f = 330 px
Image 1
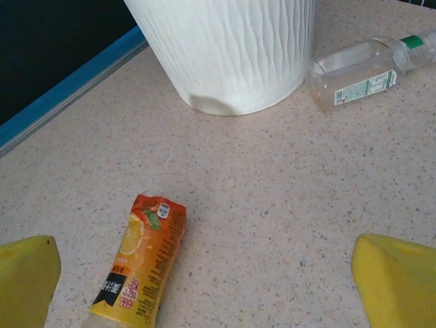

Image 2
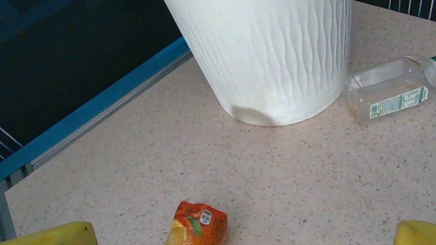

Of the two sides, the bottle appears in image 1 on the right.
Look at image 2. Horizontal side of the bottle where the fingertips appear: left
